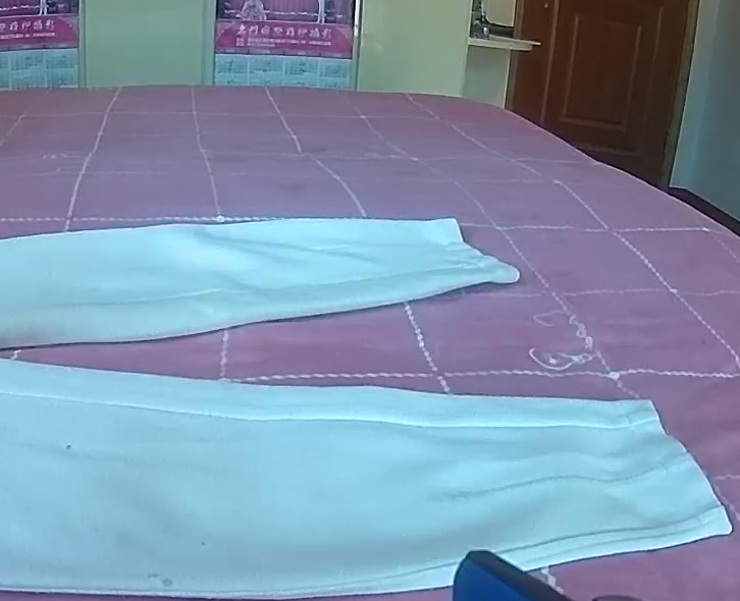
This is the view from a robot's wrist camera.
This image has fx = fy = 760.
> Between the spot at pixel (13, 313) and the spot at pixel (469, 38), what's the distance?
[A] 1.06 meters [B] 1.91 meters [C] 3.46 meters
B
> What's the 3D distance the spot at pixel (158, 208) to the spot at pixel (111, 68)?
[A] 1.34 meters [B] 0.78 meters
A
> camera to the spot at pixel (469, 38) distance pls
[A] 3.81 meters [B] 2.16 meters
B
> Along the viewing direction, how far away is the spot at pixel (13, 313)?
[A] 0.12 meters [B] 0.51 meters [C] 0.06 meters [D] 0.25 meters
B
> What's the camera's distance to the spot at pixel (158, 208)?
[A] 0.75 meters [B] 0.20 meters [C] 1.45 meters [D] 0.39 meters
A
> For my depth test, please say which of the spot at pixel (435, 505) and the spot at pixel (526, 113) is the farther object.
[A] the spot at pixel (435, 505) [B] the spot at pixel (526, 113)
B
